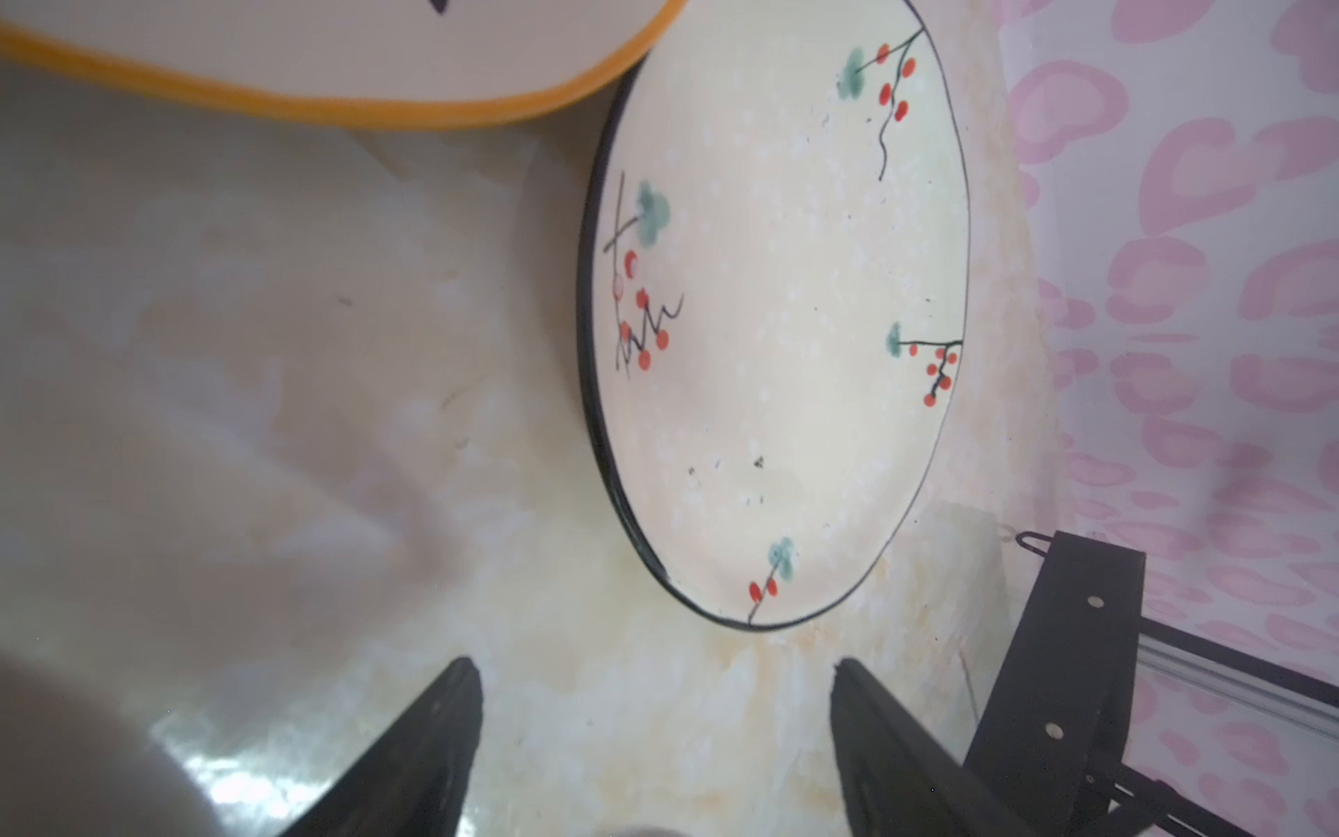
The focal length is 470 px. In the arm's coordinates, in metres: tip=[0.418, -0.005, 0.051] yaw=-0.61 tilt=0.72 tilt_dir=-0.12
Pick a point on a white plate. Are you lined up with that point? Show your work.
White plate: pixel (774, 236)
Where the gripper would land, going straight down: (547, 596)
Error right in the picture: about 0.081 m
Error up in the picture: about 0.097 m
Picture right, in the arm's axes = (cos(yaw), sin(yaw)) = (cos(-0.61), sin(-0.61)) = (0.820, -0.573)
Picture up, in the arm's axes = (-sin(yaw), cos(yaw)) = (0.573, 0.820)
Move = error right * picture right + error up * picture up = 0.081 * (0.820, -0.573) + 0.097 * (0.573, 0.820) = (0.122, 0.033) m
New position = tip + move = (0.418, -0.005) + (0.122, 0.033) = (0.540, 0.028) m
Distance to move = sqrt(0.122^2 + 0.033^2) = 0.126 m
Lined up (within 0.02 m)? 0.126 >= 0.02, so no
